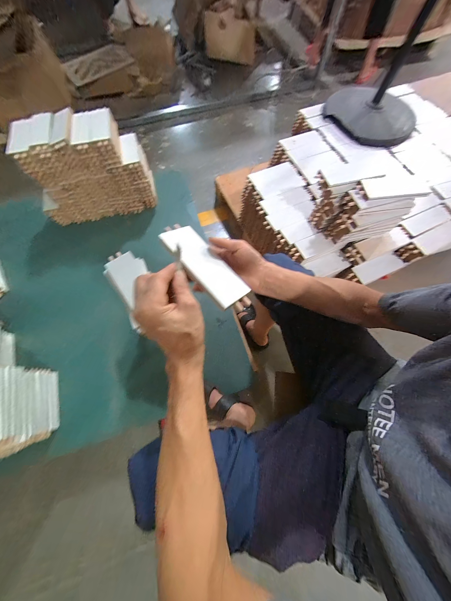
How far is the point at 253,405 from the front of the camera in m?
0.771

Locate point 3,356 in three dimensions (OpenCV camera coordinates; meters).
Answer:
(-0.734, 0.189, 0.648)

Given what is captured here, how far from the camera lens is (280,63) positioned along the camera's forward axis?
5.592 feet

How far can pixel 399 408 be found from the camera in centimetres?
23.7

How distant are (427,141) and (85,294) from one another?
67.62 inches

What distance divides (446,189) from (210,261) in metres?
0.984

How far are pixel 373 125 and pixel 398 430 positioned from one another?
3.826 feet

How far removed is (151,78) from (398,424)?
8.071ft

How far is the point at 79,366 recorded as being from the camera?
2.893 ft

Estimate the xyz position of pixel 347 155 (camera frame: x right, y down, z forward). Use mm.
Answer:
(486, -577, 786)

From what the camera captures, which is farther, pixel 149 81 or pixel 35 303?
pixel 149 81

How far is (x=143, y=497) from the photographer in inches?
9.60

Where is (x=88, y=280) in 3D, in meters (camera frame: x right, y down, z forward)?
(-0.696, -0.102, 0.999)

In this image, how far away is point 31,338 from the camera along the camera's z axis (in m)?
0.815

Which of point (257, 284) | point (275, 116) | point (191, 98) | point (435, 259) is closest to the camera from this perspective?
point (257, 284)

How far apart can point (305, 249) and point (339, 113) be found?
0.722 metres

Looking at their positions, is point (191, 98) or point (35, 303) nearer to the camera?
point (35, 303)

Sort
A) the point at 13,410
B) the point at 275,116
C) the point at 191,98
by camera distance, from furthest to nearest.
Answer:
the point at 191,98
the point at 275,116
the point at 13,410

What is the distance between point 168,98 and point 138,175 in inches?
58.27

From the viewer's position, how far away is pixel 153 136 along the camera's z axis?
1.302 meters

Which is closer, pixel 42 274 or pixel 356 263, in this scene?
pixel 356 263

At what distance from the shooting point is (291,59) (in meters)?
1.696

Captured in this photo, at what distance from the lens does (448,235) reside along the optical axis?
661 millimetres
